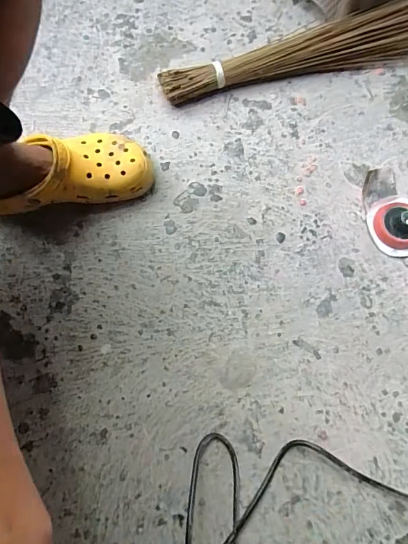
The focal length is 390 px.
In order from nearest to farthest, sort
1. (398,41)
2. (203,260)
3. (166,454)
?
1. (166,454)
2. (203,260)
3. (398,41)

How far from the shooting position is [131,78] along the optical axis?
66.8 cm

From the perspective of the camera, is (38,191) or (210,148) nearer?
(38,191)

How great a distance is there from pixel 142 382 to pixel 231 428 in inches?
5.10

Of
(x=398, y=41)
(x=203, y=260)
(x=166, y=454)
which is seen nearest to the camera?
(x=166, y=454)

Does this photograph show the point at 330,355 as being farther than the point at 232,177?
No

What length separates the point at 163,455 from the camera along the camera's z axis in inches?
20.54

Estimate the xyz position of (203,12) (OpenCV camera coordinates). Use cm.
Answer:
(-0.2, -49.6, 70.2)

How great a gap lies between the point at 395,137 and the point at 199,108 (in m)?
0.333

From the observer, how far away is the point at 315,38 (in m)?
0.624

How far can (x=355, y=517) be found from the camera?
502 mm

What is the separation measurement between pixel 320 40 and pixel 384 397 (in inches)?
22.17

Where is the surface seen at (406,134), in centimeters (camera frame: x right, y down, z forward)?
(33.9, -23.2, 62.9)

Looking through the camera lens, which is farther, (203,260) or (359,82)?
(359,82)

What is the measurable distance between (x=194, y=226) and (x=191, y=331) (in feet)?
0.504

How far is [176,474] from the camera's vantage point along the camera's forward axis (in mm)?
515

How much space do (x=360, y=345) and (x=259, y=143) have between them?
13.51 inches

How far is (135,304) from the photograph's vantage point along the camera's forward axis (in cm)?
56.7

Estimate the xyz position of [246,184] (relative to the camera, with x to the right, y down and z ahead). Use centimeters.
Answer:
(6.7, -14.1, 60.9)

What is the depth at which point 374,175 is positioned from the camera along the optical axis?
0.582 metres

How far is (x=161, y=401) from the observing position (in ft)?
1.765

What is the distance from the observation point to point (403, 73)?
26.06 inches

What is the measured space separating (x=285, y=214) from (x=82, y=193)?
30.3cm
